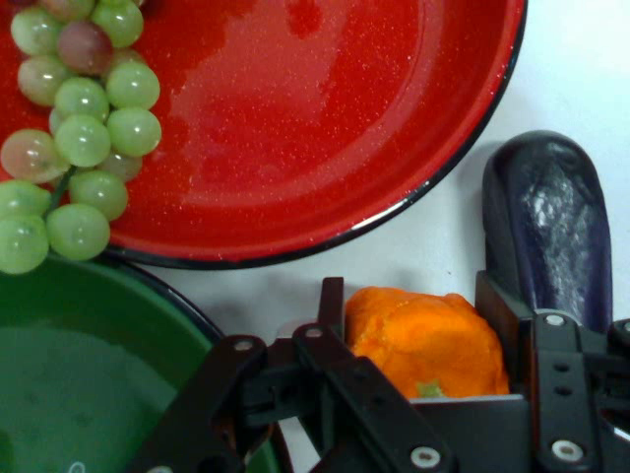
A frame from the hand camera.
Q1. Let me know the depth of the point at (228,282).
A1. ~23.9 cm.

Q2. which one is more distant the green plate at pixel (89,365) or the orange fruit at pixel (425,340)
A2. The green plate.

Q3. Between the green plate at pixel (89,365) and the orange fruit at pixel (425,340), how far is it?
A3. ~13.3 cm.

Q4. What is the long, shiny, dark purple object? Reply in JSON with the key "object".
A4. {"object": "eggplant"}

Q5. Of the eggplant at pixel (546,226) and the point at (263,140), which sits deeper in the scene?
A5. The point at (263,140).

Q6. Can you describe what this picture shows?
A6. A black robot gripper is around a lumpy orange object on a white surface, with a red plate, a green dish, grapes and an eggplant nearby.

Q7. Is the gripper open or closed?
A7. Open, around an object

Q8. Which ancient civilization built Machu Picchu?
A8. The Inca built Machu Picchu.

